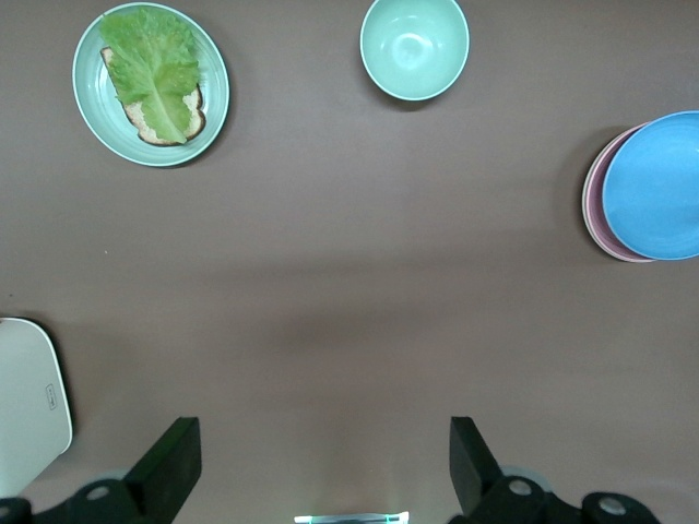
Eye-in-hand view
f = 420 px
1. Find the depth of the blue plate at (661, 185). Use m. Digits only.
0.60
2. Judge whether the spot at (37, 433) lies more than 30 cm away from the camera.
yes
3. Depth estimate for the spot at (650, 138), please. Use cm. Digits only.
58
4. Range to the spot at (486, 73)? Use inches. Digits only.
23
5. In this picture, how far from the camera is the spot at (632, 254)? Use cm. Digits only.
62
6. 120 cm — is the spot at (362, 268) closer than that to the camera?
yes
